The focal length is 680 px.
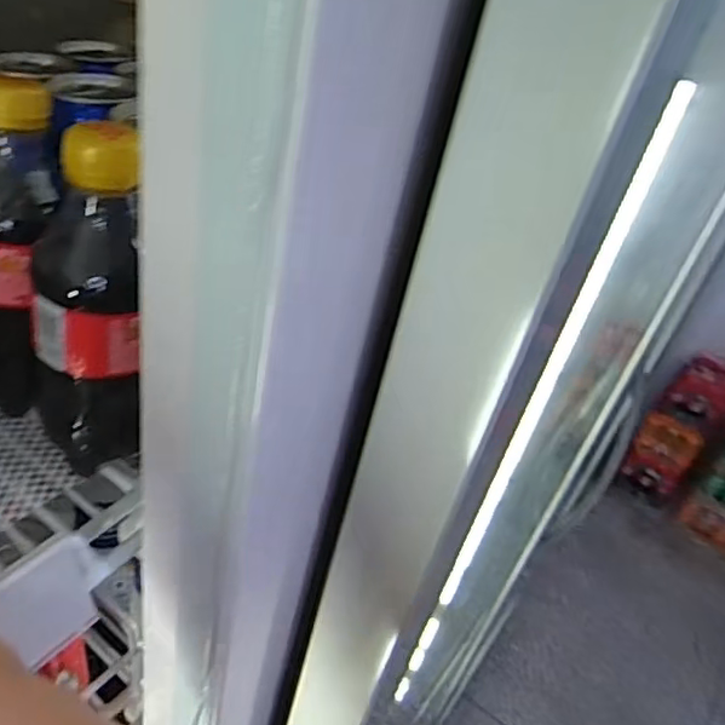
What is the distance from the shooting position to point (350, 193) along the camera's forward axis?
190 mm

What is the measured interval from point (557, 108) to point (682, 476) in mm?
2603

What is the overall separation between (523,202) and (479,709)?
187.1 centimetres

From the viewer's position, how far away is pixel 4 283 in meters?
0.282

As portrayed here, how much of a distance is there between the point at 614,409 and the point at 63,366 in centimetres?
71.8

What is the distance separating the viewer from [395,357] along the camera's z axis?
21.8 centimetres

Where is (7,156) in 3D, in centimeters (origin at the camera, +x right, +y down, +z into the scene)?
(-15.5, -9.0, 27.6)

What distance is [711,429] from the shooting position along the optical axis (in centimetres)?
243.2

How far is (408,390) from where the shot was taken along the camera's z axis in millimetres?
220

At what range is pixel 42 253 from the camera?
0.257 metres

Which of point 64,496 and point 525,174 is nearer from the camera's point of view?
point 525,174

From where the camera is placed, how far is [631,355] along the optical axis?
79.9cm

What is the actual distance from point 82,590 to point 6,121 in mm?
199

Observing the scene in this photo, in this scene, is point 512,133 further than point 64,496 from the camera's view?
No

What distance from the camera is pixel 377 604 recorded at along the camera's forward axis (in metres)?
0.275

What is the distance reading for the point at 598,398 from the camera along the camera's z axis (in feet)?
2.799

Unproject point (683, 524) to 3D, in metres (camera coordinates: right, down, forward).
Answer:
(1.075, 0.559, 2.559)

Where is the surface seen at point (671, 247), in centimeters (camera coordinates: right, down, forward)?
(29.3, -11.3, 72.2)

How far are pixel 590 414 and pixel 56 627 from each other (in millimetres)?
732

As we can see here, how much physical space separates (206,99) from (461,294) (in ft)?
0.285
